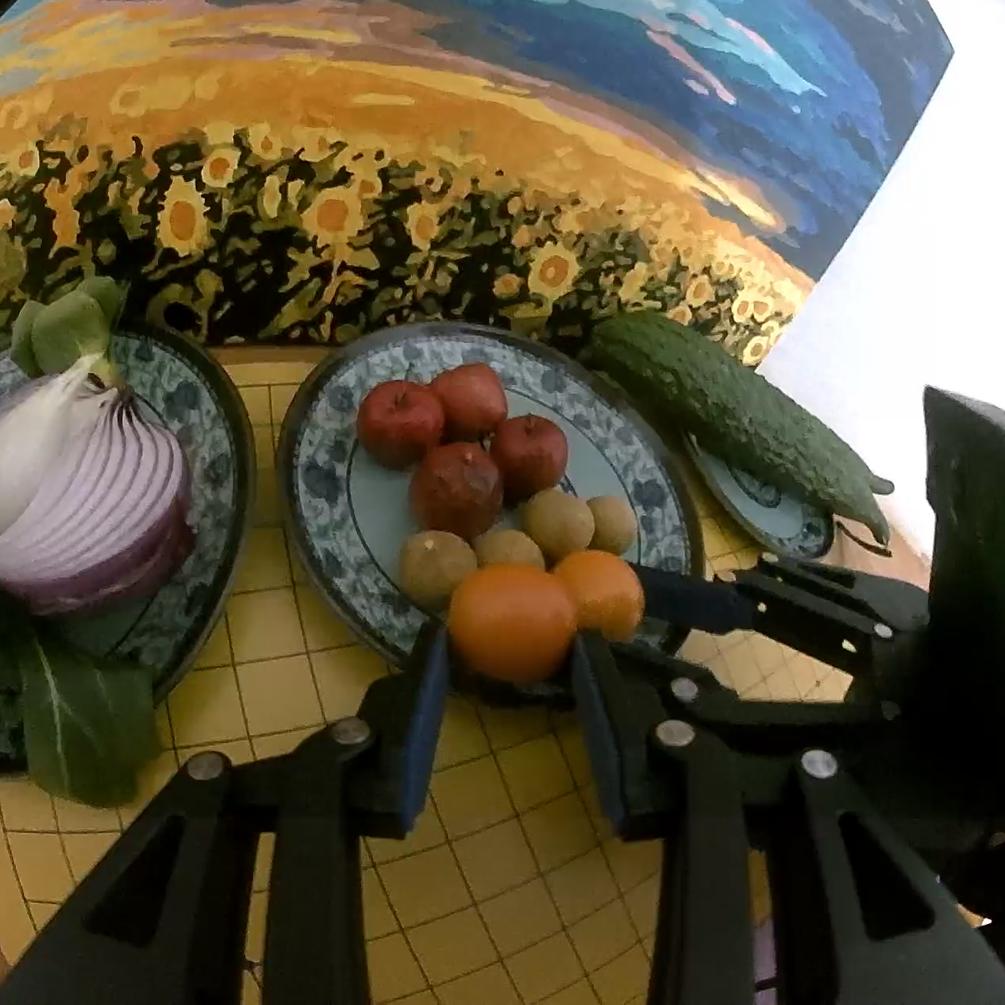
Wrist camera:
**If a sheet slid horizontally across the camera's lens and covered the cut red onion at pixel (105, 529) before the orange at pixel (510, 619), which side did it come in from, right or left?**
Left.

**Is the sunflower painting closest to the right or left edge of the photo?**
Left.

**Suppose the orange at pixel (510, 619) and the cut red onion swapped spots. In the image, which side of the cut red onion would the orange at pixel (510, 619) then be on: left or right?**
Left.

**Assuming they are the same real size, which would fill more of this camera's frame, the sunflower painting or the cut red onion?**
The cut red onion.

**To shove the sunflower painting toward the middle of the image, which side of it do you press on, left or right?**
Left.

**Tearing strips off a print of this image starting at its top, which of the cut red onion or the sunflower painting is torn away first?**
The sunflower painting.

